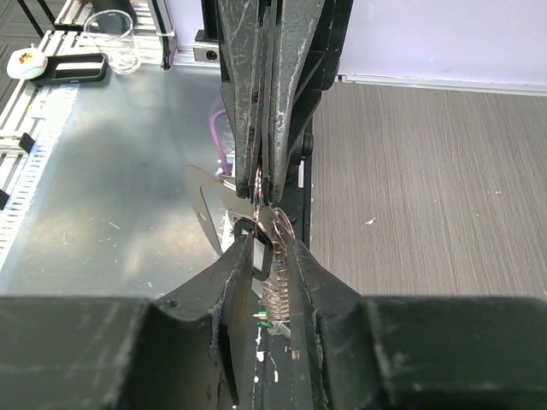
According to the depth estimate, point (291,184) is 0.583 meters from the camera.
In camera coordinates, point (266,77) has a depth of 0.126 meters.
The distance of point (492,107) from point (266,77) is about 0.723 meters.
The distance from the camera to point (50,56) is 0.698 meters.
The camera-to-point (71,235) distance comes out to 0.534 meters.
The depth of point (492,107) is 0.674 meters.
